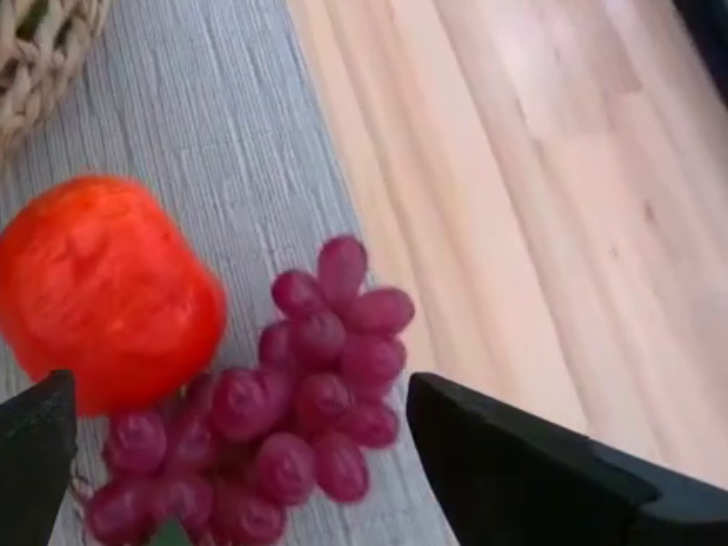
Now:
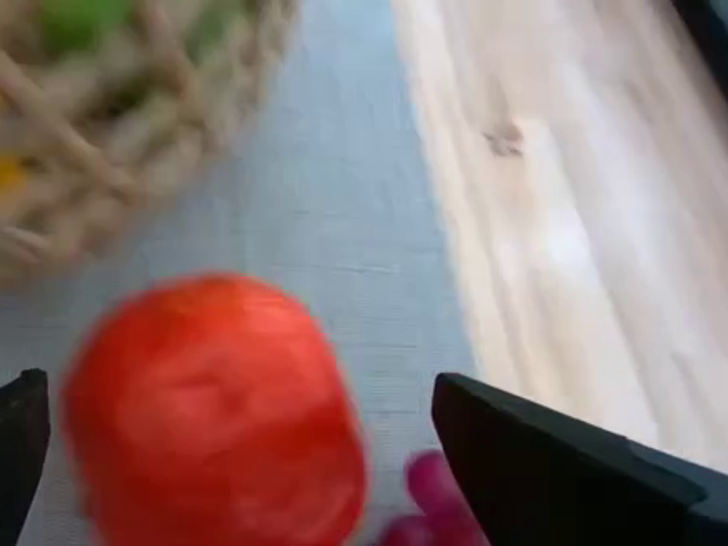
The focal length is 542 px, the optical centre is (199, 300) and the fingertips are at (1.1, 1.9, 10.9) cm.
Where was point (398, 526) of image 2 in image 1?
[269, 331]
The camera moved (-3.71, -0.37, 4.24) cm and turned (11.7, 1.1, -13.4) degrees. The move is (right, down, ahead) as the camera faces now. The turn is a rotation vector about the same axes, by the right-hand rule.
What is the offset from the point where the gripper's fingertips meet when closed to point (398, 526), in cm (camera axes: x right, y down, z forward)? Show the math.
Same point in image 1: (269, 331)
Lens distortion: small
Without the rotation = (269, 331) rotated by (-11.7, -1.1, 13.4) degrees = (238, 459)
Disparity in x = 238 - 398 = -160 px
Pixels from centre = 238 - 199 = 39 px
Depth = (focal length * move right - pixels from centre * move ahead) / disparity = (542 * (-3.71) - 39 * 4.24) / (-160) = (-2010.82 - 165.36) / (-160) = -2176.18 / (-160) = 13.6 cm
Right of the camera = (x - centre x) * depth / focal length = (398 - 199) * 13.6 / 542 = 5.0 cm
Down from the camera = (y - centre y) * depth / focal length = (526 - 300) * 13.6 / 542 = 5.7 cm
From the fingertips = (right, down, depth) - fingertips = (5.0, 5.7, 13.6) - (1.1, 1.9, 10.9) = (3.9, 3.8, 2.7) cm
Between the fingers? no
